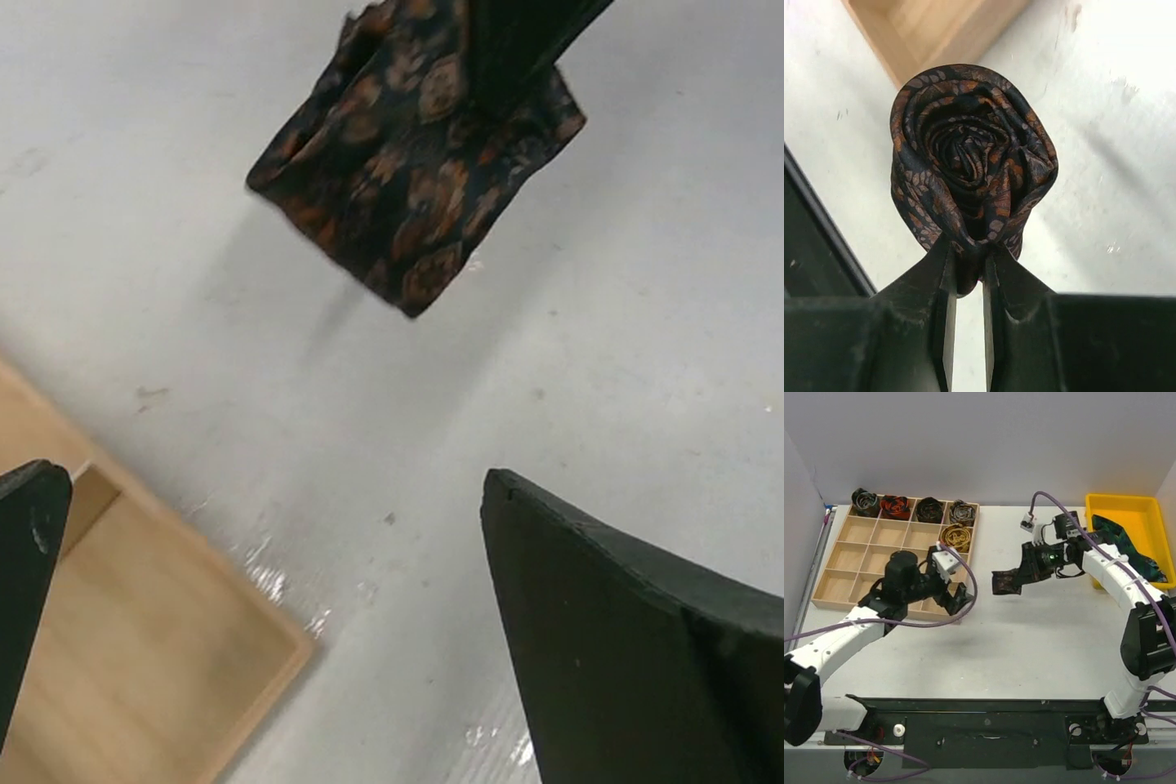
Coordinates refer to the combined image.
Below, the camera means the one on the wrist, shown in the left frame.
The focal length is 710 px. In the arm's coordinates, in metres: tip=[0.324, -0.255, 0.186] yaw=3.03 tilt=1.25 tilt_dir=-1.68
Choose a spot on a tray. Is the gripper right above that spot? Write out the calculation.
Tray: at (146, 656)
Where the gripper would land: (297, 581)
Offset right in the image: about -0.064 m
Offset up in the image: about -0.031 m
Image right, in the arm's axes = (cos(yaw), sin(yaw)) = (cos(3.03), sin(3.03)) = (-0.994, 0.111)
Image up, in the arm's axes = (-sin(yaw), cos(yaw)) = (-0.111, -0.994)
Move = offset right * image right + offset up * image up = -0.064 * (-0.994, 0.111) + (-0.031) * (-0.111, -0.994) = (0.067, 0.024) m
Target = tip + move = (0.324, -0.255) + (0.067, 0.024) = (0.391, -0.231) m
Distance to move = sqrt(0.067^2 + 0.024^2) = 0.071 m
Lined up (within 0.02 m)? 0.071 >= 0.02, so no
